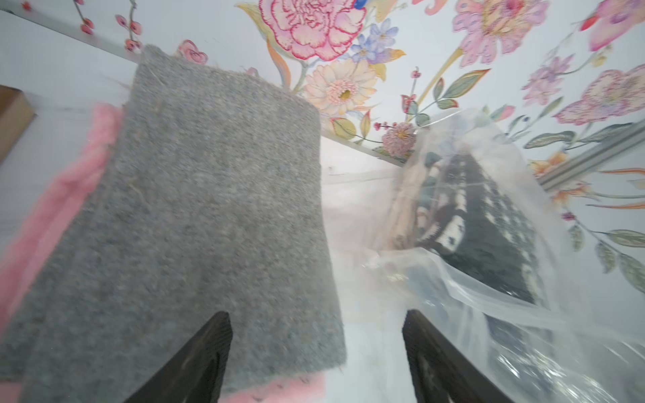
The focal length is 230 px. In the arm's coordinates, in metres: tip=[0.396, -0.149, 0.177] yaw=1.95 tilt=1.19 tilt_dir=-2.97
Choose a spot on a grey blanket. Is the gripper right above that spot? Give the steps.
Grey blanket: at (196, 234)
Where the gripper would land: (261, 351)
Error right in the image ~ -0.064 m
Error up in the image ~ 0.066 m
Image right, in the arm's axes = (cos(yaw), sin(yaw)) = (cos(1.95), sin(1.95)) = (-0.370, 0.929)
Image up, in the arm's axes = (-sin(yaw), cos(yaw)) = (-0.929, -0.370)
Move = error right * image right + error up * image up = -0.064 * (-0.370, 0.929) + 0.066 * (-0.929, -0.370) = (-0.038, -0.084) m
New position = tip + move = (0.396, -0.149) + (-0.038, -0.084) = (0.358, -0.233) m
Distance to move = sqrt((-0.038)**2 + (-0.084)**2) = 0.092 m
Lined up (within 0.02 m)? 0.092 >= 0.02, so no
